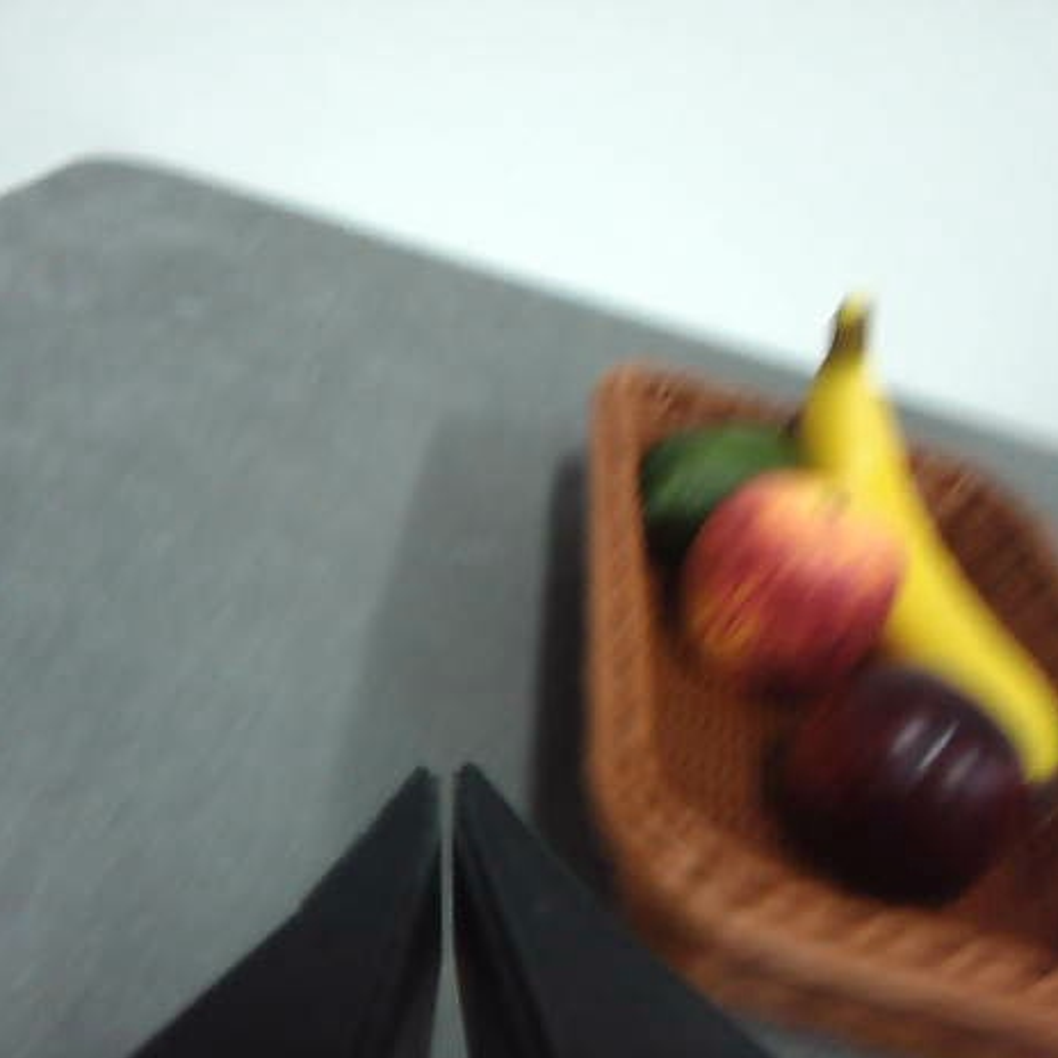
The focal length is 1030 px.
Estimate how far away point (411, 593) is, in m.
0.378
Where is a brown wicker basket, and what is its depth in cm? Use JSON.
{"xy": [705, 901], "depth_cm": 21.8}
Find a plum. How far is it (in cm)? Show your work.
Pixel: (904, 783)
Opposite edges: (828, 870), (967, 703)
Size in pixels = sqrt((967 - 828)^2 + (870 - 703)^2) = 217 px
True size: about 5.9 cm
Depth = focal length * true size / size in pixels = 1030 * 5.9 / 217 = 28.0 cm
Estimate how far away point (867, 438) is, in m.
0.417
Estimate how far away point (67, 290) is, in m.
0.514
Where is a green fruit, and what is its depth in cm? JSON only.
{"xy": [710, 473], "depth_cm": 40.1}
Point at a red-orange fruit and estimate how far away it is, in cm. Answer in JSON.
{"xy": [790, 582], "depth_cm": 33.2}
